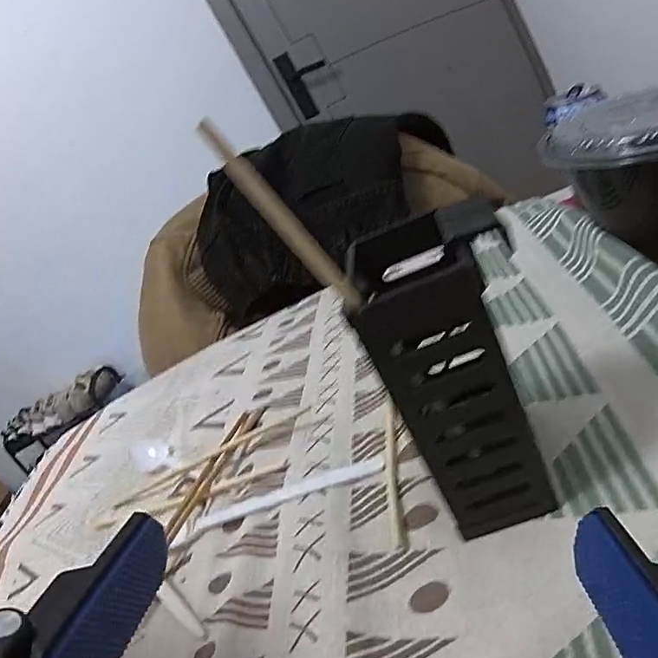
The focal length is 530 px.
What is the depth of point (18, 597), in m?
0.354
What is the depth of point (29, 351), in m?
1.915
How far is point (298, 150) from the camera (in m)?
0.660
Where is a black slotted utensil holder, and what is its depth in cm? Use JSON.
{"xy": [426, 334], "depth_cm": 17.7}
